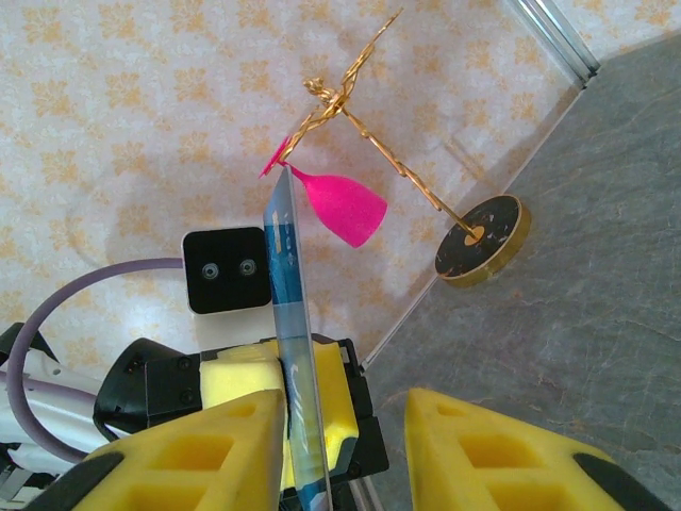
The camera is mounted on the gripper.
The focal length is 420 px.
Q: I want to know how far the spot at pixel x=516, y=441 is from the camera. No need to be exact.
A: 0.07 metres
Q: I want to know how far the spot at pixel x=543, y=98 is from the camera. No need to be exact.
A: 0.74 metres
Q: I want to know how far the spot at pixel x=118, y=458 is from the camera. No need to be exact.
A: 0.06 metres
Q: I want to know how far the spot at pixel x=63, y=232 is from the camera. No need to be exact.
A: 0.61 metres
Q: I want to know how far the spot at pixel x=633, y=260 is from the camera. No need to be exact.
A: 0.39 metres
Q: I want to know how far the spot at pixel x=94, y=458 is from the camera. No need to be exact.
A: 0.06 metres
